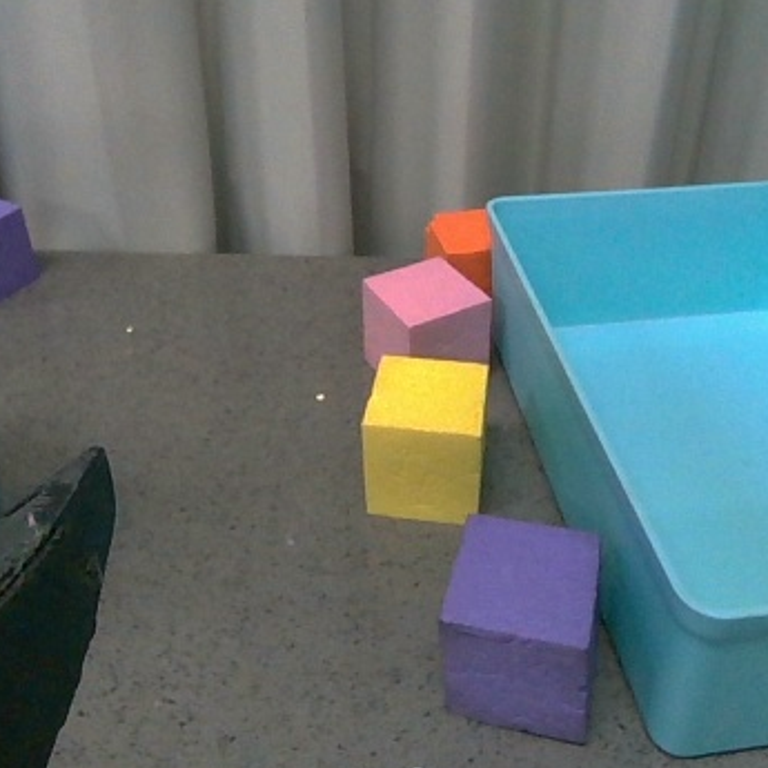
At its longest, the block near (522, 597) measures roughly 3.2 inches.
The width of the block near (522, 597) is 2.3 inches.
